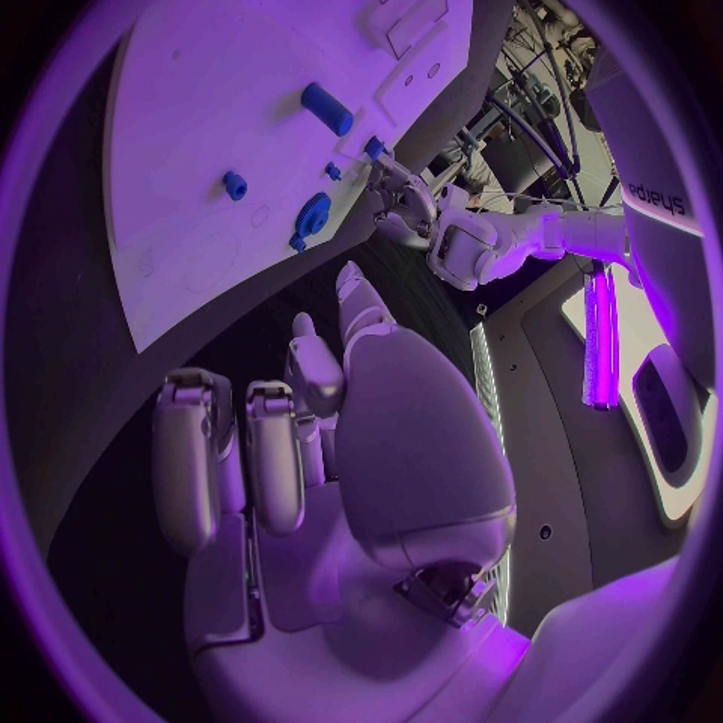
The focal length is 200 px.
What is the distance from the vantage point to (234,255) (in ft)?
0.63

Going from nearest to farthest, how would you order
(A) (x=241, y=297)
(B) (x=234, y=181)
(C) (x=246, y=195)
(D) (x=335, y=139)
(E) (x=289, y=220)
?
1. (B) (x=234, y=181)
2. (C) (x=246, y=195)
3. (D) (x=335, y=139)
4. (E) (x=289, y=220)
5. (A) (x=241, y=297)

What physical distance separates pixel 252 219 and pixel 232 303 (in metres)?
0.14

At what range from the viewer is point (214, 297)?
211 millimetres

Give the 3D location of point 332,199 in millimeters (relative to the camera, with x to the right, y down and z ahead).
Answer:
(-40, -206, 288)

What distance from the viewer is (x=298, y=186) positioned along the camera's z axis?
194 millimetres

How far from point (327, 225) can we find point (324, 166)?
158 millimetres

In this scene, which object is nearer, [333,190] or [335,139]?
[335,139]

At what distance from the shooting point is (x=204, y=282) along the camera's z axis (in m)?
0.17

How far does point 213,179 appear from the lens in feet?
0.32

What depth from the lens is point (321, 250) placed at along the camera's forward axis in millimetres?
462

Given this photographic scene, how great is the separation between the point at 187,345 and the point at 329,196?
275 millimetres

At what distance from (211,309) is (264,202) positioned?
146mm

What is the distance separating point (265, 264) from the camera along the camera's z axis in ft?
0.90

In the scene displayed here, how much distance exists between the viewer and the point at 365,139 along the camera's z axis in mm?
204

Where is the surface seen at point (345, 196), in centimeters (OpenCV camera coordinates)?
(-2.0, -23.0, 31.6)

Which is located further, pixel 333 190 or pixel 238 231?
pixel 333 190

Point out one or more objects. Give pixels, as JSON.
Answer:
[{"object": "blue cylinder", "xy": [324, 110]}]
